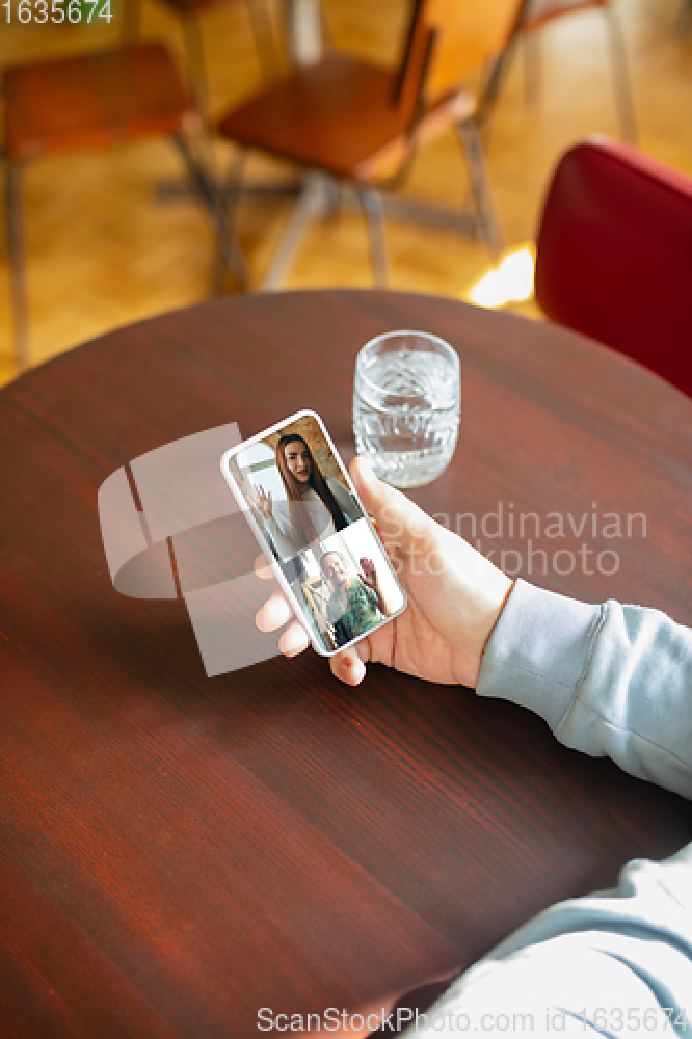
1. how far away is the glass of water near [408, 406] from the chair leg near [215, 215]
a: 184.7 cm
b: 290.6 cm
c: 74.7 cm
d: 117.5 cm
d
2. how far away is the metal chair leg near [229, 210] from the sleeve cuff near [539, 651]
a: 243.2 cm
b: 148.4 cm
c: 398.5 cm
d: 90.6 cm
b
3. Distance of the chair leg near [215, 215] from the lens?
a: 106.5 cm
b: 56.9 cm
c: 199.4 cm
c
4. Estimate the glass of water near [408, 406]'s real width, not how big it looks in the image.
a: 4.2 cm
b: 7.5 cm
b
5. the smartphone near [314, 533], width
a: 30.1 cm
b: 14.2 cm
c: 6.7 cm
c
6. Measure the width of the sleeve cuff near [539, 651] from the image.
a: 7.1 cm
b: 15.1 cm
a
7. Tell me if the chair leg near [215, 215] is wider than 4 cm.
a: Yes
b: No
b
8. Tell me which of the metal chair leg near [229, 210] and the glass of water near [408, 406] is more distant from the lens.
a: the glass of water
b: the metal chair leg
b
